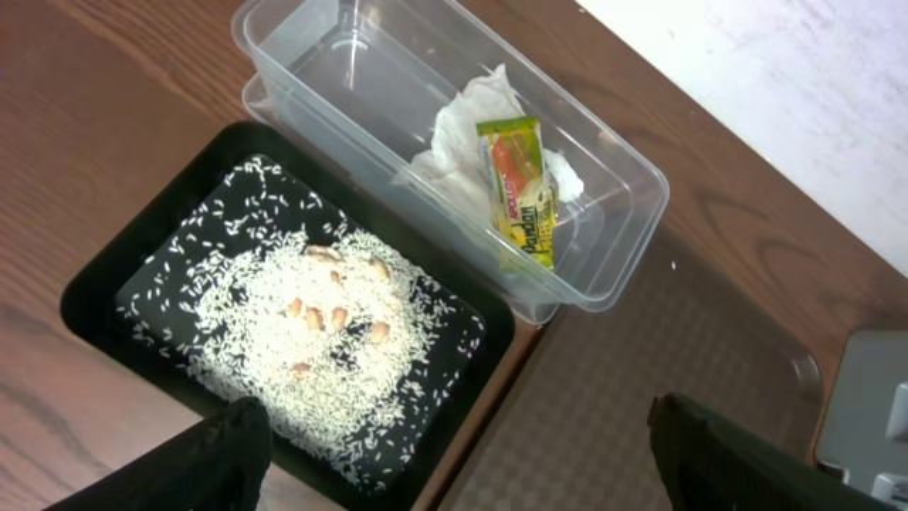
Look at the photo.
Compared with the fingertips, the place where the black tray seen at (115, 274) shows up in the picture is higher.
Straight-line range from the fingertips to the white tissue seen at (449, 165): 32.9cm.
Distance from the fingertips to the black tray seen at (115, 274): 33.9cm.
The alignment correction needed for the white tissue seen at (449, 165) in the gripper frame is 0.8cm left and 3.4cm down.
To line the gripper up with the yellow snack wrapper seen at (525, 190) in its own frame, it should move 5.8cm right and 5.2cm down.
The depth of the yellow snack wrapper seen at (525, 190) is 39.6cm.
